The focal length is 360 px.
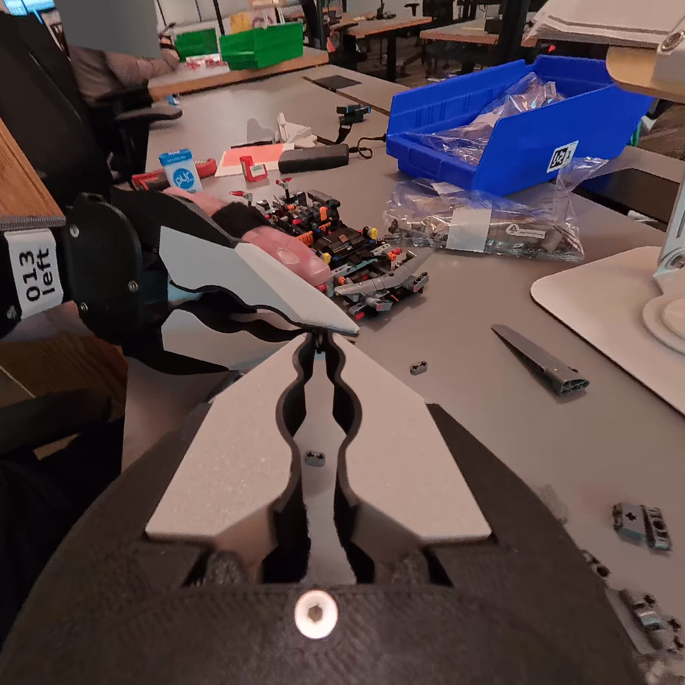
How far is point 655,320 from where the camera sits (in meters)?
0.312

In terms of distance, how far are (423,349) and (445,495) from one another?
0.837 feet

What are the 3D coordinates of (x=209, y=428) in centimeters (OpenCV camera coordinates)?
(-3.2, 2.1, 8.2)

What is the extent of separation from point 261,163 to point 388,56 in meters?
3.981

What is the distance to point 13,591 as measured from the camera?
8.28 inches

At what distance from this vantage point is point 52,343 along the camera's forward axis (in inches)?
22.16

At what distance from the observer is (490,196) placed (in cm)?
46.2

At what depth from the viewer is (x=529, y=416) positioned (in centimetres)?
26.2

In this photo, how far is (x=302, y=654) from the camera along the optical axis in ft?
0.138

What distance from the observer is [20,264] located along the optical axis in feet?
0.511

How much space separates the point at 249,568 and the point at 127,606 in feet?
0.060

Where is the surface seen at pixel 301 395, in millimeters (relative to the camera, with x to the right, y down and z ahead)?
(-12, 16, 101)

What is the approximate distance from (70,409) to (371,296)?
0.471 metres

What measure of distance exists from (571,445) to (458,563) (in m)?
0.231

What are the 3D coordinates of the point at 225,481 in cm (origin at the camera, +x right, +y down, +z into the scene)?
(-2.4, 2.9, 6.9)

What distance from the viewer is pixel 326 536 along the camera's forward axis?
0.686 feet

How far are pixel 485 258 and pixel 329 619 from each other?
421 mm

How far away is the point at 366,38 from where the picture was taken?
508.4cm
